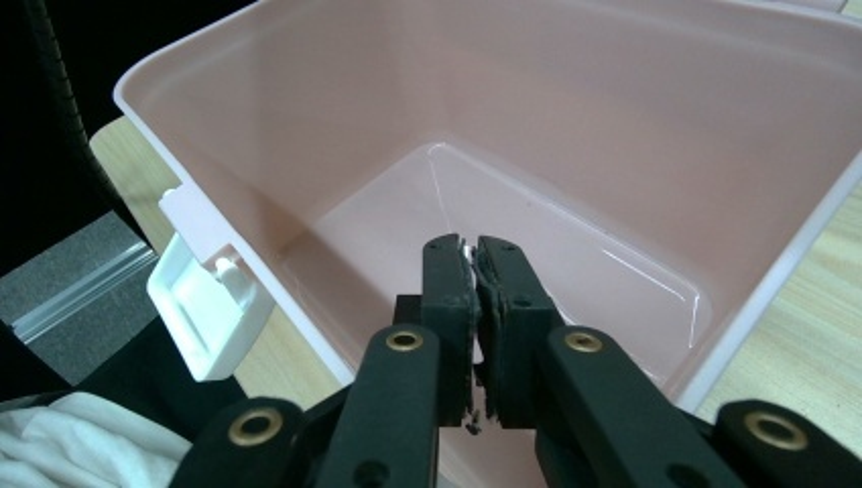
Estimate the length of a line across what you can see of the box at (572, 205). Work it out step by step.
Actual span ≈ 15.6 cm
Opposite edges: (163, 205), (838, 205)
Span in the image = 838 − 163 = 675 px
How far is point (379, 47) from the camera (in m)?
0.241
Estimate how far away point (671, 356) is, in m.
0.198
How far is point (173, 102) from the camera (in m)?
0.187
